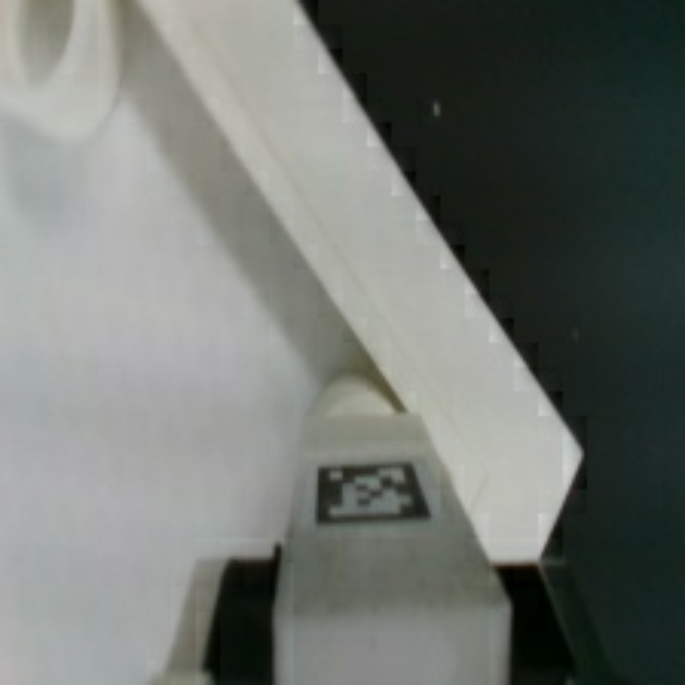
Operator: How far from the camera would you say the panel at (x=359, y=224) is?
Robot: 13.1 cm
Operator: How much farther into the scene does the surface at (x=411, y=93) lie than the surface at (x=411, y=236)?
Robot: 2.6 cm
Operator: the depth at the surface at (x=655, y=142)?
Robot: 16.6 cm
